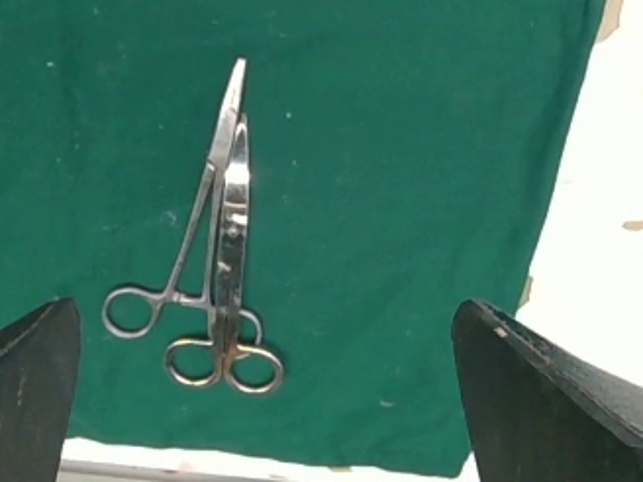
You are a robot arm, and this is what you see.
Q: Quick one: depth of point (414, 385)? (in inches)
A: 13.9 in
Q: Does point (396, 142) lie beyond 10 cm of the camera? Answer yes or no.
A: Yes
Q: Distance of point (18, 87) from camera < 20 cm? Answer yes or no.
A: No
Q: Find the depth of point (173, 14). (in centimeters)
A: 25.9 cm
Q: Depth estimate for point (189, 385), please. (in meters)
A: 0.354 m
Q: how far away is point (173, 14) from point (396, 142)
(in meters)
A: 0.092 m
